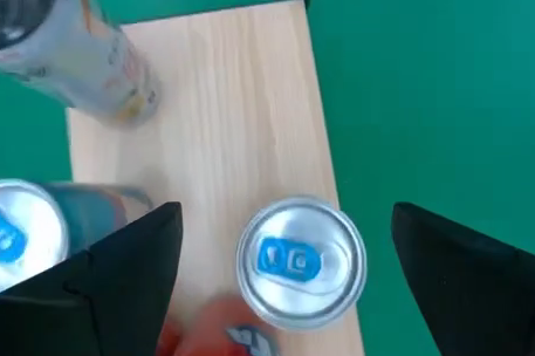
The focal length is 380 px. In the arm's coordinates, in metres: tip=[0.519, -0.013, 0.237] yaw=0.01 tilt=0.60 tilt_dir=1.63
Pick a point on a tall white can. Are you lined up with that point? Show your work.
Tall white can: pixel (50, 34)
Where the gripper would land if lowered straight down: (282, 228)
Offset right in the image ≈ -0.084 m
Offset up in the image ≈ 0.070 m
Image right, in the arm's axes = (cos(yaw), sin(yaw)) = (cos(0.01), sin(0.01)) = (1.000, 0.010)
Image up, in the arm's axes = (-sin(yaw), cos(yaw)) = (-0.010, 1.000)
Move = offset right × image right + offset up × image up = -0.084 × (1.000, 0.010) + 0.070 × (-0.010, 1.000) = (-0.085, 0.069) m
New position = tip + move = (0.519, -0.013) + (-0.085, 0.069) = (0.434, 0.056) m
Distance to move = √((-0.085)² + 0.069²) = 0.109 m
Lined up (within 0.02 m)? 0.109 ≥ 0.02, so no
